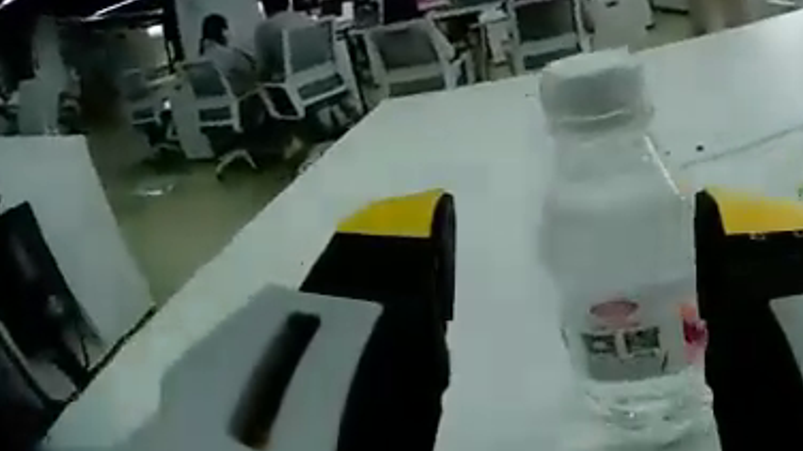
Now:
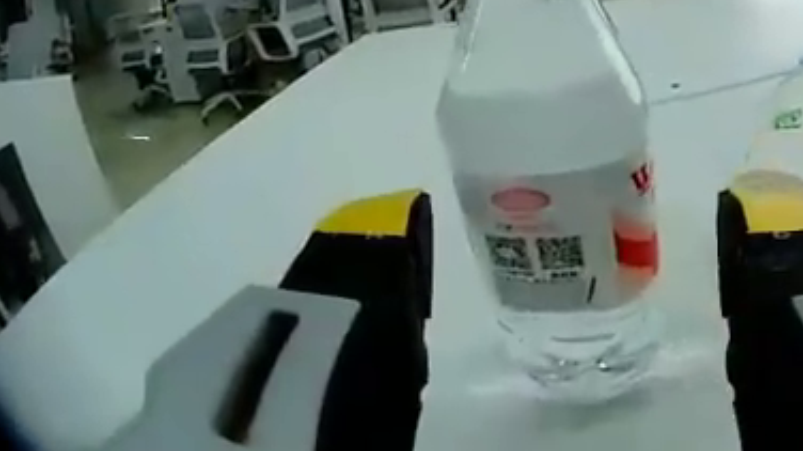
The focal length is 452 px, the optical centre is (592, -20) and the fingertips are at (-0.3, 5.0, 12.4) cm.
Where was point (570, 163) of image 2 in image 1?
[649, 274]
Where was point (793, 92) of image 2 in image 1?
out of view
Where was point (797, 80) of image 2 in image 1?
out of view
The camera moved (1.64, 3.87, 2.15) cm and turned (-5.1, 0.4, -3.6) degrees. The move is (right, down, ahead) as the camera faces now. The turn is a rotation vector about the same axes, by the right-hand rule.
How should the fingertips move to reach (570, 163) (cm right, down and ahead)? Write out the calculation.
Same point in image 1: (649, 274)
Lens distortion: too large to triangulate
Depth by eye ≈ 10.3 cm
Right of the camera ≈ -0.5 cm
Down from the camera ≈ 4.4 cm
Offset = (right, down, depth) - fingertips = (-0.5, 4.4, 10.3) - (-0.3, 5.0, 12.4) = (-0.2, -0.6, -2.1) cm
Between the fingers? yes
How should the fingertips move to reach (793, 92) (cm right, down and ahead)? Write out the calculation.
Same point in image 1: out of view, so can't triangulate
Depth by eye ≈ 23.0 cm
Right of the camera ≈ 11.3 cm
Down from the camera ≈ 6.3 cm
Offset = (right, down, depth) - fingertips = (11.3, 6.3, 23.0) - (-0.3, 5.0, 12.4) = (11.6, 1.3, 10.6) cm
Between the fingers? no
